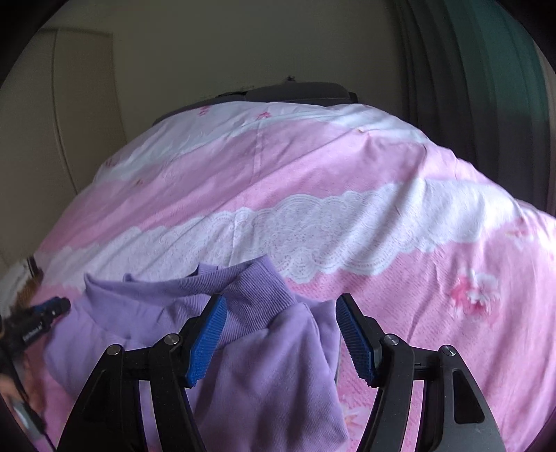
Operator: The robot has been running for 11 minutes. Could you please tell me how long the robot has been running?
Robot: 11 minutes
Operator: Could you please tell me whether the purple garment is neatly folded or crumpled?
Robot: Crumpled
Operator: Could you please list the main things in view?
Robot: Purple garment, pink and white bedspread, gripper fingers, dark curtain, wall
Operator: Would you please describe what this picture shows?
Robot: A gripper with blue-padded fingers is positioned over a crumpled purple garment lying on a bed with a pink and white floral cover.
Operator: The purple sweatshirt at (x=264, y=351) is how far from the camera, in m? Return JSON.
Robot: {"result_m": 0.141}
